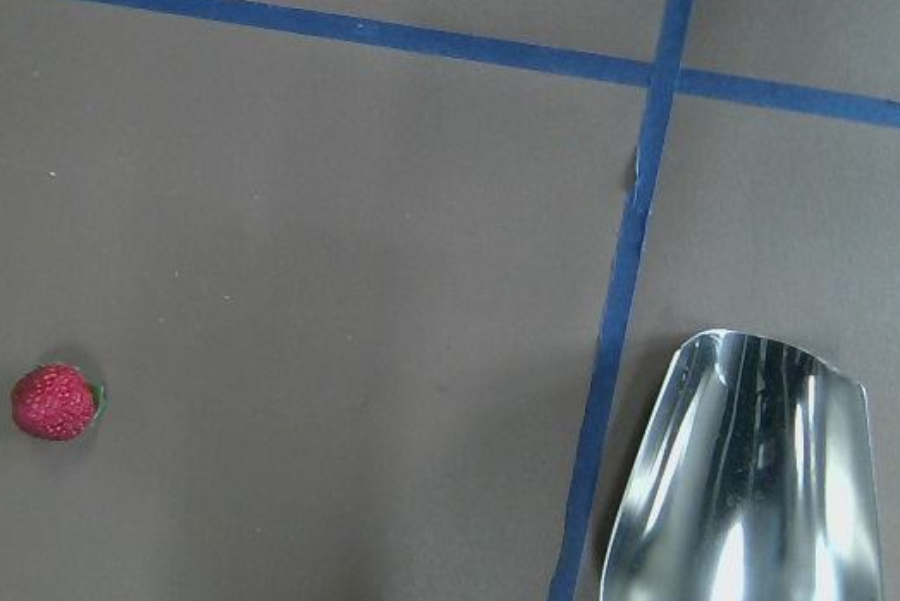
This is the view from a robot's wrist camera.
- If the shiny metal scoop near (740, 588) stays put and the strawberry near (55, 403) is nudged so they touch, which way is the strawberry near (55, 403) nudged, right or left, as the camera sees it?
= right
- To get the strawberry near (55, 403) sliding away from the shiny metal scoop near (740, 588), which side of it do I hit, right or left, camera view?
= right
